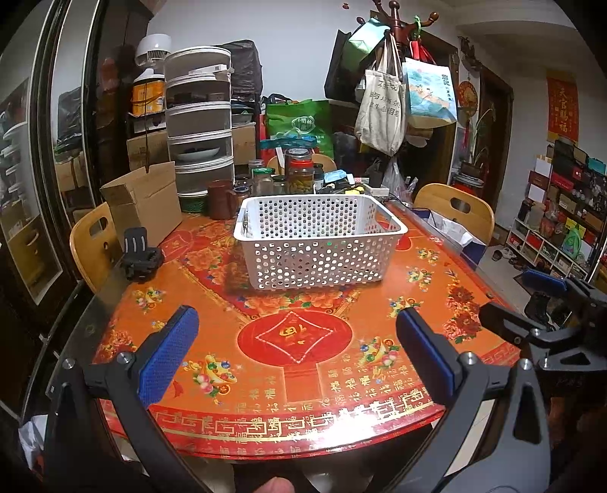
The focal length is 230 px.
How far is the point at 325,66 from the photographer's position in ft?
4.34

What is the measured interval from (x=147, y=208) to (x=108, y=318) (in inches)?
11.52

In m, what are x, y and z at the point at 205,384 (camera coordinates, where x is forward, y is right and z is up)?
(0.257, -0.126, -0.200)

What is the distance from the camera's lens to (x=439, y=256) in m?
0.54

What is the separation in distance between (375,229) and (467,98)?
2323mm

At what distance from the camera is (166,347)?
0.08m

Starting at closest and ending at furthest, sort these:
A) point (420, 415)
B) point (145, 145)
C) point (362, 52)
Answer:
point (420, 415), point (362, 52), point (145, 145)

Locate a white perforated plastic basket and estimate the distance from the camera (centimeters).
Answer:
(319, 243), 36.7 centimeters

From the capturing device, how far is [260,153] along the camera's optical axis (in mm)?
1237

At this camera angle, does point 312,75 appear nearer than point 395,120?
No

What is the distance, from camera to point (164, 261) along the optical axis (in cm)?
50.9

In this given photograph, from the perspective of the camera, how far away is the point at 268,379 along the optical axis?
0.28 m

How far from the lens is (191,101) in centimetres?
65.0

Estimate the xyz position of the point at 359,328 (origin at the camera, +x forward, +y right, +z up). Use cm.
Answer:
(35.7, 10.3, -14.7)

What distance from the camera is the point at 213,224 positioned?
0.68 metres

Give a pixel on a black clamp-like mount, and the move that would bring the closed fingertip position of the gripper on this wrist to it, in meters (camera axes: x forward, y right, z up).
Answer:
[140,258], offset (0.300, -0.343, -0.008)

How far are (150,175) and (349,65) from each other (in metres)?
0.99

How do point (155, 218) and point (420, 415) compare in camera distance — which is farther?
point (155, 218)

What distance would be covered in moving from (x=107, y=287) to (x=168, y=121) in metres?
0.55

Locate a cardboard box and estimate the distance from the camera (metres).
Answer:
(144, 205), 0.490 metres
